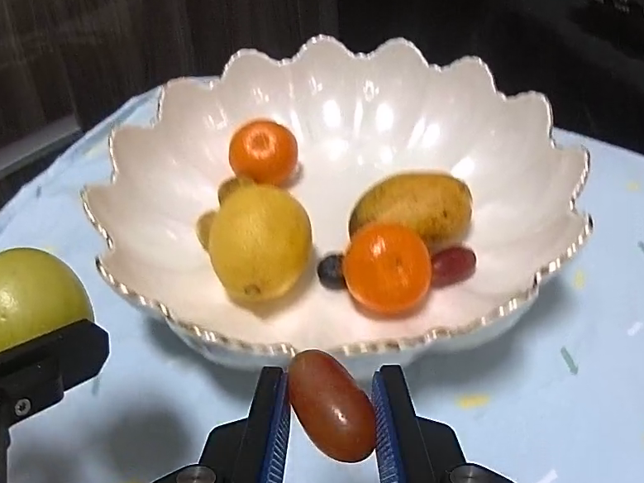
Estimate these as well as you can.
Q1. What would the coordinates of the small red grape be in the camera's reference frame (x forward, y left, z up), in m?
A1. [0.110, -0.001, -0.038]

